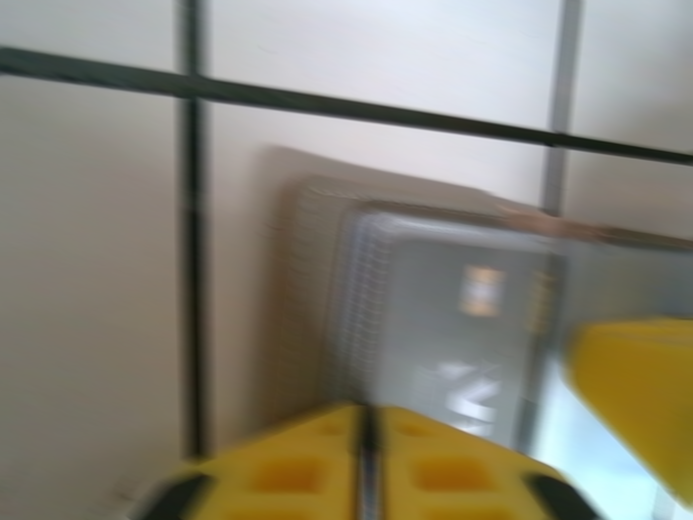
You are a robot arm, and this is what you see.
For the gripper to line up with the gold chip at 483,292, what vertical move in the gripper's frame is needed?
20 mm up
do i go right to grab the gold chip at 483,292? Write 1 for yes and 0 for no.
1
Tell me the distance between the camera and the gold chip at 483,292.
About 104 mm
